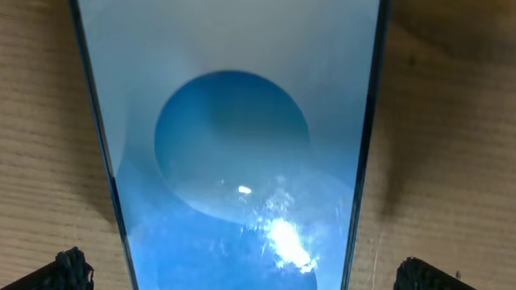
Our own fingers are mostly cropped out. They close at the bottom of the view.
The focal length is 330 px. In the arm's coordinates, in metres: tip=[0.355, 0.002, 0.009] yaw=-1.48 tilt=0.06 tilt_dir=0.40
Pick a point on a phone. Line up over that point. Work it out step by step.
Phone: at (233, 66)
Spot straight below the gripper: (239, 254)
Gap right in the image: about -0.002 m
Gap up in the image: about 0.059 m
Image right, in the arm's axes = (cos(yaw), sin(yaw)) = (cos(-1.48), sin(-1.48)) = (0.091, -0.996)
Image up, in the arm's axes = (-sin(yaw), cos(yaw)) = (0.996, 0.091)
Move = gap right * image right + gap up * image up = -0.002 * (0.091, -0.996) + 0.059 * (0.996, 0.091) = (0.059, 0.007) m
Target = tip + move = (0.355, 0.002) + (0.059, 0.007) = (0.414, 0.009) m
Distance to move = sqrt(0.059^2 + 0.007^2) = 0.059 m
Already lined up (within 0.02 m)? 0.059 >= 0.02, so no
